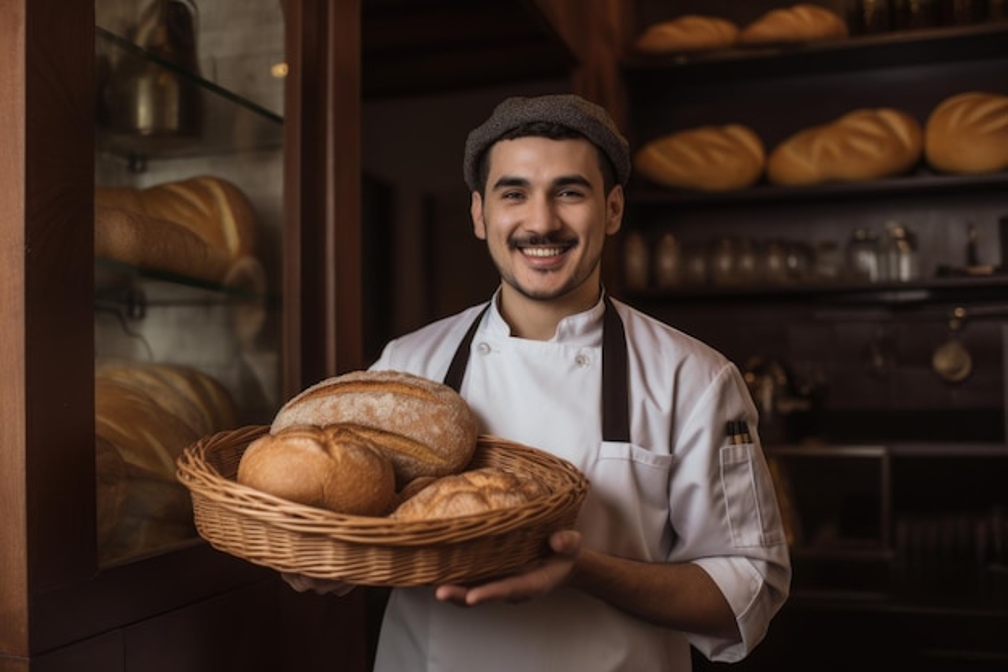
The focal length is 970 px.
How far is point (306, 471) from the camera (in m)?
0.990
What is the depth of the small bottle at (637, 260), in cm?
311.1
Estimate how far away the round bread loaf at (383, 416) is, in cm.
115.2
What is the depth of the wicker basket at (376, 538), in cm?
91.4
